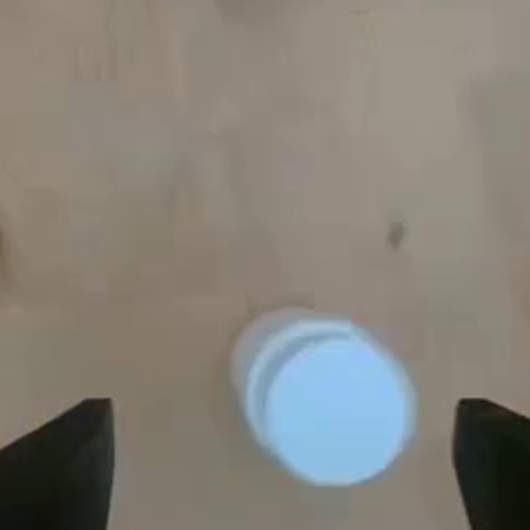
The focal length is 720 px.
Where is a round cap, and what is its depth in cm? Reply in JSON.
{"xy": [337, 390], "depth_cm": 16.2}
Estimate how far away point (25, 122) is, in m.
0.22
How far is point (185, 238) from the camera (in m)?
0.23
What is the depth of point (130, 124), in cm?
22.5
